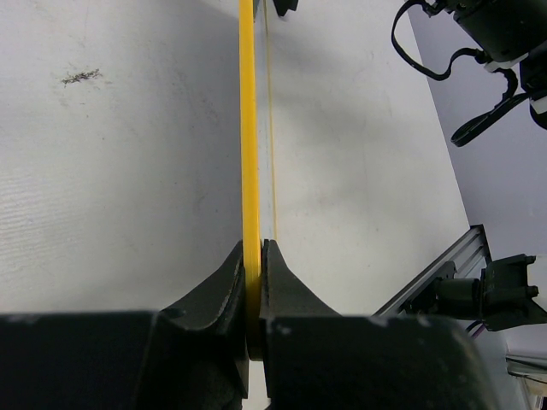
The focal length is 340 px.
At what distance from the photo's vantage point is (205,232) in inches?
10.87

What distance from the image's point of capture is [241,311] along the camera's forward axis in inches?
3.35

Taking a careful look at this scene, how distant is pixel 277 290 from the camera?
8.8 centimetres

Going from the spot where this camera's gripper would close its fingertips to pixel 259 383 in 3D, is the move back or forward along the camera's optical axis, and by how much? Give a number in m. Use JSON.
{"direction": "back", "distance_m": 0.085}

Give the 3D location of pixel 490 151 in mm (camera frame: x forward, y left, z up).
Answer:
(708, -465, 122)

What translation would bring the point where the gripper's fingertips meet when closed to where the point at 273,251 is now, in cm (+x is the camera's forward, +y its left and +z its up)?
(-2.4, -0.5, 0.1)

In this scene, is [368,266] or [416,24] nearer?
[368,266]

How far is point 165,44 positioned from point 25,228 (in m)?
0.18

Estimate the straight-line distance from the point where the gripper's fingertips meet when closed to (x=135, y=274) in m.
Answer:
0.12

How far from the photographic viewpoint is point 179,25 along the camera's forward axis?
29.6 cm

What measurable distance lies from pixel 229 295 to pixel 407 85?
65.6 cm

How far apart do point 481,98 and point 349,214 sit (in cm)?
50.5

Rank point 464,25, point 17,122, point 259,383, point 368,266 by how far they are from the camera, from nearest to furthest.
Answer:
1. point 259,383
2. point 17,122
3. point 464,25
4. point 368,266

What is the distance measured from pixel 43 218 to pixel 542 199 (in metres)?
0.82

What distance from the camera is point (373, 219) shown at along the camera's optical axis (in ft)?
1.50

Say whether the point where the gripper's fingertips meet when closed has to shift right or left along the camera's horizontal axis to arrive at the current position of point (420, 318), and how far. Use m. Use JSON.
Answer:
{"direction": "right", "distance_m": 0.020}

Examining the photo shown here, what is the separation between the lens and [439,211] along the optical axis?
2.053ft

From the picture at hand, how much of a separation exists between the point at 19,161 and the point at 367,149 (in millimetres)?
409

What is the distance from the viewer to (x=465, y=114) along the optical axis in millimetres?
726

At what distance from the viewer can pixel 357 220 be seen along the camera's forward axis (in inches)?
16.92

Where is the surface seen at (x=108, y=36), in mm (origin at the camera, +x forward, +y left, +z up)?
(250, 123, 130)

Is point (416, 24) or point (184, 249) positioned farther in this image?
point (416, 24)

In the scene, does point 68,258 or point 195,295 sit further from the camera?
point 68,258

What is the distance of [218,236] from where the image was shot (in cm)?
28.4

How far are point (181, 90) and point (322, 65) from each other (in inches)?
9.07

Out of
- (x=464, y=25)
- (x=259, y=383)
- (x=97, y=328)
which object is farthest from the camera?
(x=464, y=25)

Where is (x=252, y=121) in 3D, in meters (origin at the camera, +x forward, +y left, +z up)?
(0.124, 0.007, 0.032)
